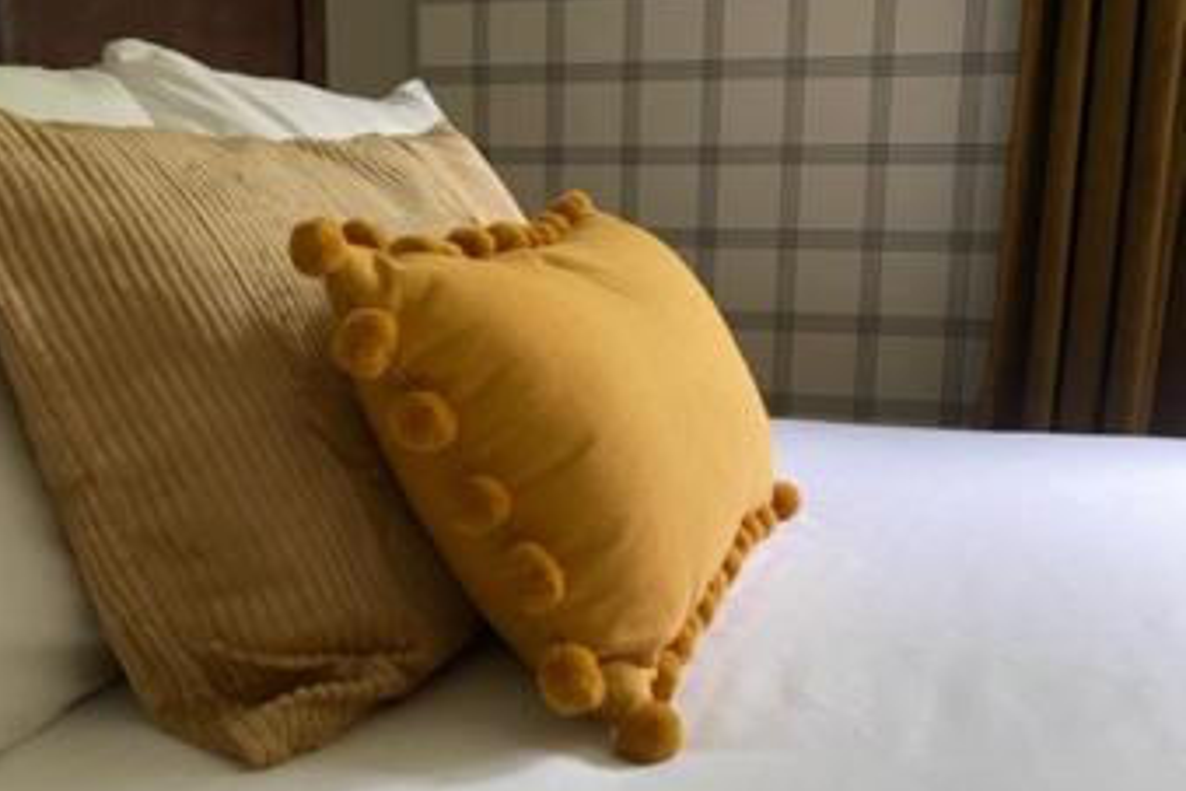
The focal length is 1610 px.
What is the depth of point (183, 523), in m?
0.958
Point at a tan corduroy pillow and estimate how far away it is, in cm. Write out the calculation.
Position in the image: (204, 404)
Edge pixels: (99, 131), (337, 726)
Span in pixels = sqrt((337 - 99)^2 + (726 - 131)^2) = 641 px
True span: about 38.5 cm
Depth = focal length * true span / span in pixels = 1610 * 38.5 / 641 = 96.7 cm
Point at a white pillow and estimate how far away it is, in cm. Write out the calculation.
Position in the image: (260, 99)
Edge pixels: (103, 68), (439, 124)
Span in pixels = sqrt((439 - 103)^2 + (124 - 68)^2) = 341 px
True span: about 29.8 cm
Depth = focal length * true span / span in pixels = 1610 * 29.8 / 341 = 140.7 cm
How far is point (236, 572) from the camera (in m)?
0.960
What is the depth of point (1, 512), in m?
0.950
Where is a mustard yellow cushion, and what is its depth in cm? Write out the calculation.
Position in the image: (565, 439)
Edge pixels: (425, 236), (676, 747)
Span in pixels = sqrt((676 - 425)^2 + (747 - 236)^2) = 569 px
True span: about 35.1 cm
Depth = focal length * true span / span in pixels = 1610 * 35.1 / 569 = 99.3 cm
